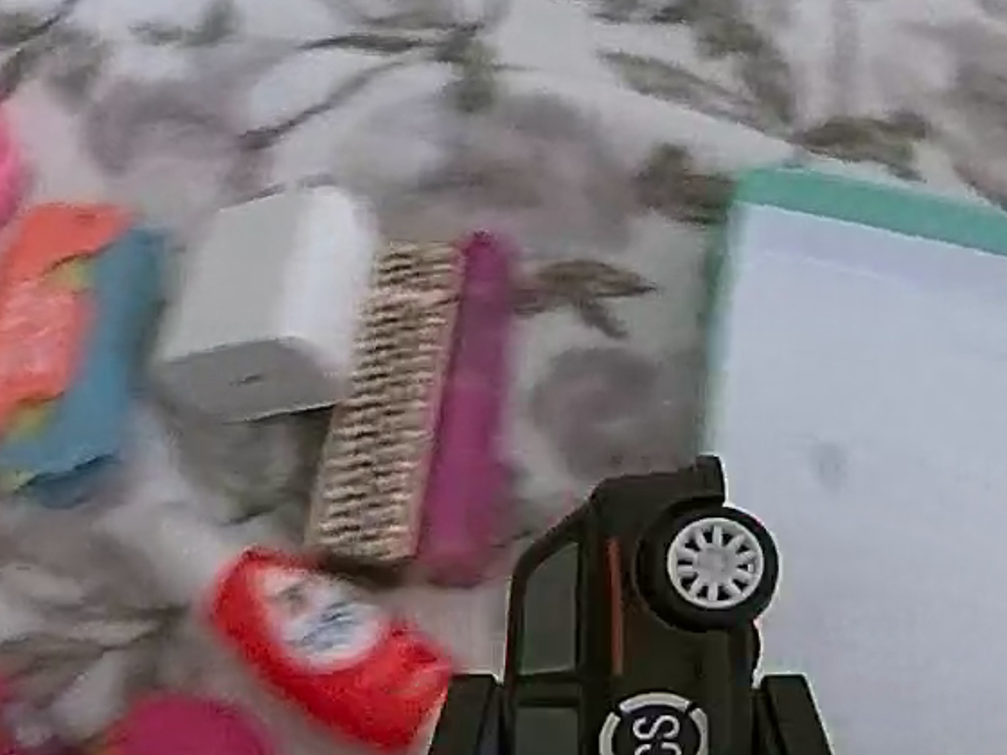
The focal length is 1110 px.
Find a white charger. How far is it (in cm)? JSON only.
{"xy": [276, 283], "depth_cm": 22.5}
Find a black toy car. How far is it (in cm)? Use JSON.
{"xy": [635, 648], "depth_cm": 10.5}
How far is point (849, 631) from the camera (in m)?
0.243
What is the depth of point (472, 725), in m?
0.105
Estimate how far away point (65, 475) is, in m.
0.232
